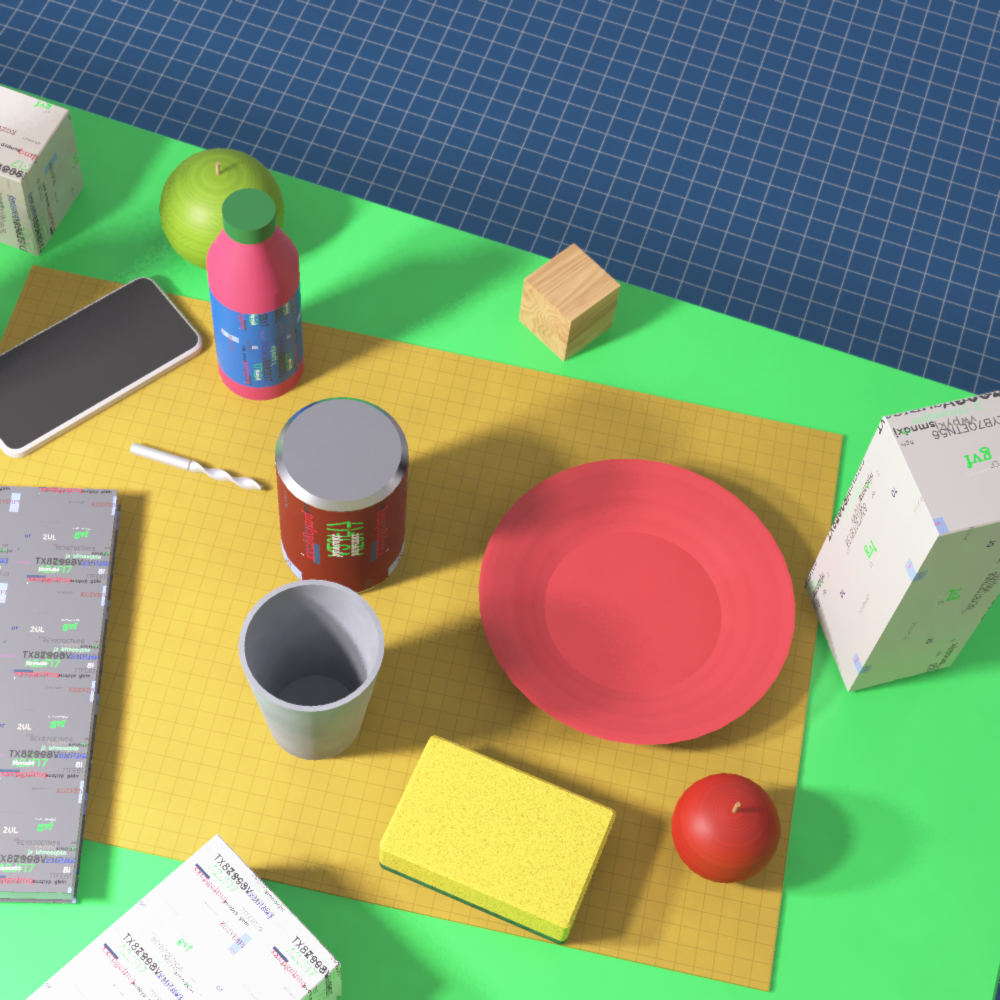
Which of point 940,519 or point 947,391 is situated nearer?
point 940,519

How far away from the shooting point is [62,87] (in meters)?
2.084

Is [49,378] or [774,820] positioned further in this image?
[49,378]

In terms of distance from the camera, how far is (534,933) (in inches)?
39.81

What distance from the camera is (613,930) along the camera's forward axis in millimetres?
1017

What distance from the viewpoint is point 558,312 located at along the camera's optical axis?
1.167 meters

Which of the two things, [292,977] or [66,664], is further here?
[66,664]

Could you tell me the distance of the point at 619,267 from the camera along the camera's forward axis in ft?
6.607

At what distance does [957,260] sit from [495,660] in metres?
1.142

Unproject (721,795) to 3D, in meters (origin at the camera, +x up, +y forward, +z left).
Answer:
(-0.160, 1.003, -0.120)

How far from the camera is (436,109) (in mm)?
2105

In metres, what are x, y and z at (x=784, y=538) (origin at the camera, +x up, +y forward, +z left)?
(-0.024, 1.145, -0.175)

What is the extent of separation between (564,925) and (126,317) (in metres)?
0.480

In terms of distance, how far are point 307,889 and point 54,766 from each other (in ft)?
0.508

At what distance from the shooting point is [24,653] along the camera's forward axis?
1.053 meters

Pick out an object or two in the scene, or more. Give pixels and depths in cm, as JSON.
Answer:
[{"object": "bottle", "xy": [255, 299], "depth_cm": 107.4}, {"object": "plate", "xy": [636, 601], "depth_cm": 111.2}]

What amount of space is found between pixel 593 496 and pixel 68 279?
37.2 centimetres

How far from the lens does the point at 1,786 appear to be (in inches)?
39.91
